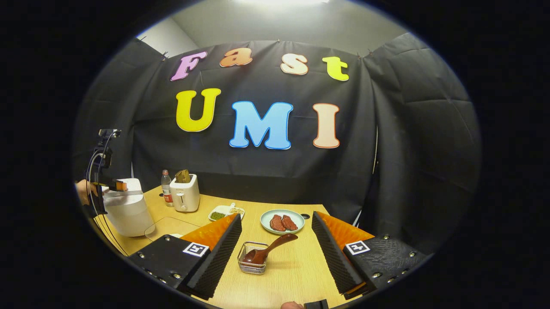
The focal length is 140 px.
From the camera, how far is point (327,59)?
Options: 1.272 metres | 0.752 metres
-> 0.752 metres
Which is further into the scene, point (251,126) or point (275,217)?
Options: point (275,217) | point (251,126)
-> point (251,126)
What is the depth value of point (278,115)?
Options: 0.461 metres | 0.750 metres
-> 0.750 metres
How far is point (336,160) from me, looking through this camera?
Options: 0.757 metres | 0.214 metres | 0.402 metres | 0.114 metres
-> 0.757 metres
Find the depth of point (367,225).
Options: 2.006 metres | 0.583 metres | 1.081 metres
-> 0.583 metres
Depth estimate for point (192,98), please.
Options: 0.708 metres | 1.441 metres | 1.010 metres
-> 0.708 metres
